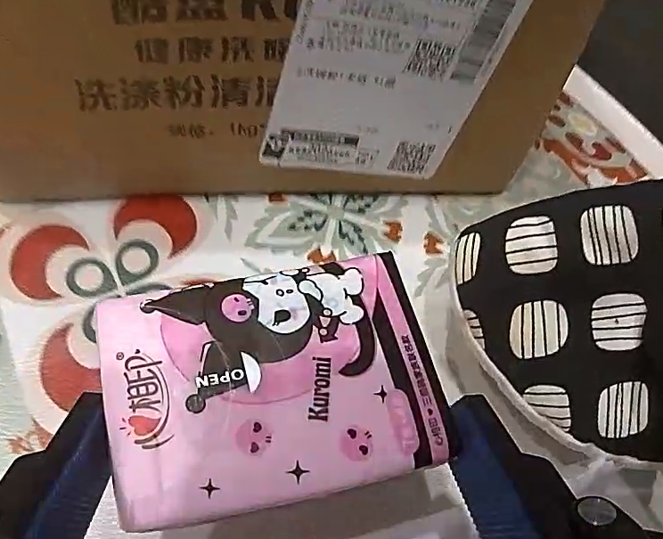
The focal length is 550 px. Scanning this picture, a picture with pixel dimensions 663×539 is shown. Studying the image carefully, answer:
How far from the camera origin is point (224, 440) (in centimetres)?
10.3

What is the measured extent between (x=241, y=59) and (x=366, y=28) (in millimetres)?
40

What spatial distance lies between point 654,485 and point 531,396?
84 millimetres

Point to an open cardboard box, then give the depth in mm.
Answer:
(253, 12), 146 mm

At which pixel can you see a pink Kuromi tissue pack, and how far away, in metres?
(262, 390), 0.109 metres

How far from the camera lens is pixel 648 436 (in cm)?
13.3

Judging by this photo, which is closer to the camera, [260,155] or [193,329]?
[193,329]

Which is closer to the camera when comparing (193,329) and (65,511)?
(65,511)

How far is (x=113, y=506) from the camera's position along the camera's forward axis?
0.14 metres

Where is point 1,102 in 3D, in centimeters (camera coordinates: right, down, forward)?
(-10.8, -5.6, 15.2)

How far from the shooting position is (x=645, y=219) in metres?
0.13

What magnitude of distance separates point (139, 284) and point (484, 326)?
0.12 metres

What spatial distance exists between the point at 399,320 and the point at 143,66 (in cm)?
10.9

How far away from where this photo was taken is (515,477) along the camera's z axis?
0.09 m

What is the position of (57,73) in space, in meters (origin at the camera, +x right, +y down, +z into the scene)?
(-0.085, -0.062, 0.149)

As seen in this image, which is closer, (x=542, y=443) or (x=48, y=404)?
(x=48, y=404)

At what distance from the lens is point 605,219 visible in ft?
0.44

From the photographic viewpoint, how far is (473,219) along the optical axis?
0.24 meters

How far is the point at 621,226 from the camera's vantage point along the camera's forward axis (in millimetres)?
132
